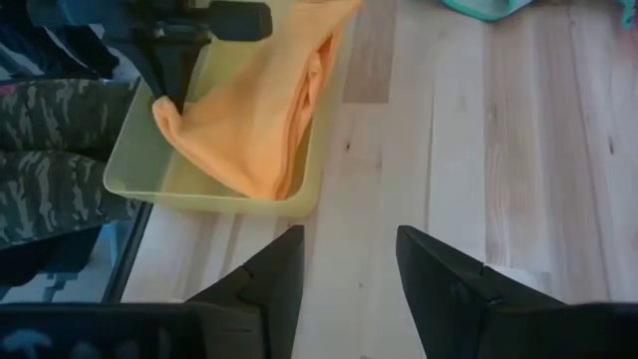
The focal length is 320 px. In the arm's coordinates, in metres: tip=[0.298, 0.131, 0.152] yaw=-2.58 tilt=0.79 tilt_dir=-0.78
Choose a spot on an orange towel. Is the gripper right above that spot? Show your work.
Orange towel: pixel (235, 134)
Spot straight below the gripper: (380, 285)
Error right in the picture ≈ -0.121 m
Error up in the picture ≈ 0.131 m
Picture right, in the arm's axes = (cos(yaw), sin(yaw)) = (cos(-2.58), sin(-2.58)) = (-0.846, -0.533)
Picture up, in the arm's axes = (-sin(yaw), cos(yaw)) = (0.533, -0.846)
Move = error right * picture right + error up * picture up = -0.121 * (-0.846, -0.533) + 0.131 * (0.533, -0.846) = (0.172, -0.046) m
Target = tip + move = (0.298, 0.131) + (0.172, -0.046) = (0.470, 0.085) m
Distance to move = sqrt(0.172^2 + (-0.046)^2) = 0.178 m
Lined up (within 0.02 m)? 0.178 >= 0.02, so no
